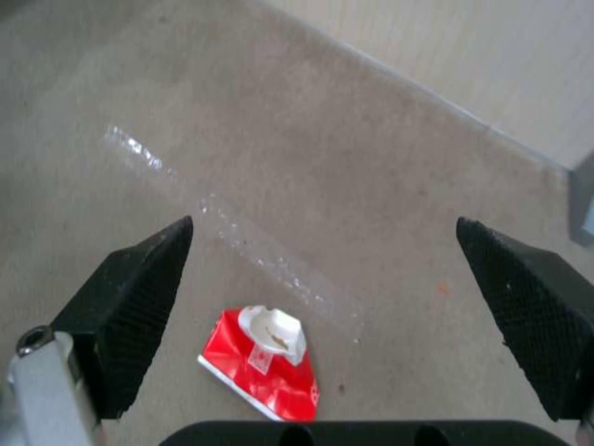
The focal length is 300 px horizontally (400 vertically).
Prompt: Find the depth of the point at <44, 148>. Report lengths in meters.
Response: ~0.494 meters

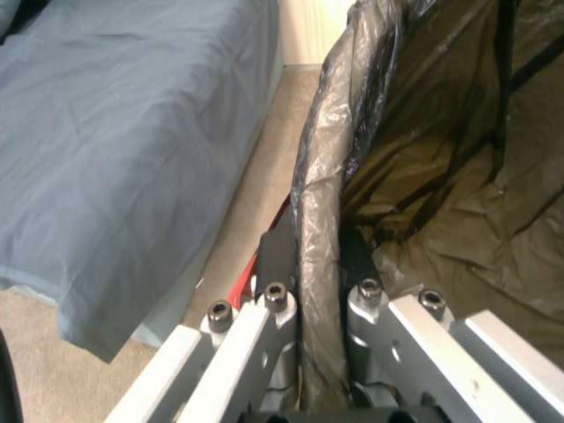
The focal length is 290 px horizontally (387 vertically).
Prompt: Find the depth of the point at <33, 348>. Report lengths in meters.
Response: ~0.639 meters

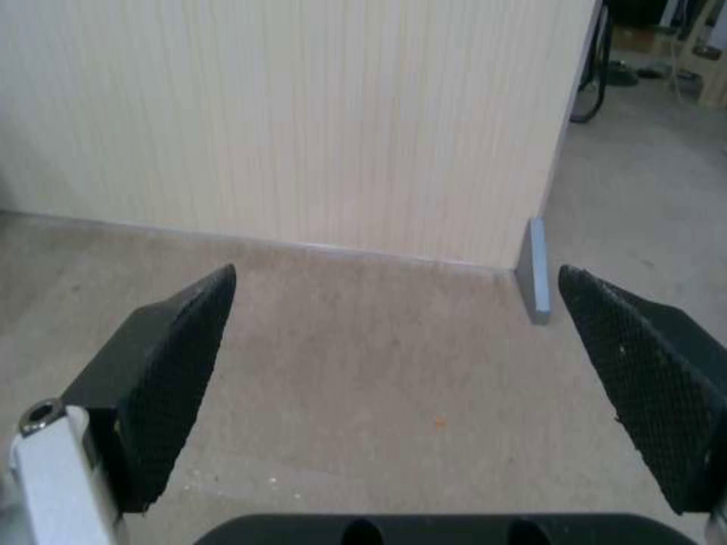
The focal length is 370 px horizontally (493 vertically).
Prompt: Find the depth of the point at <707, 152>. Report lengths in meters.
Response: ~1.509 meters

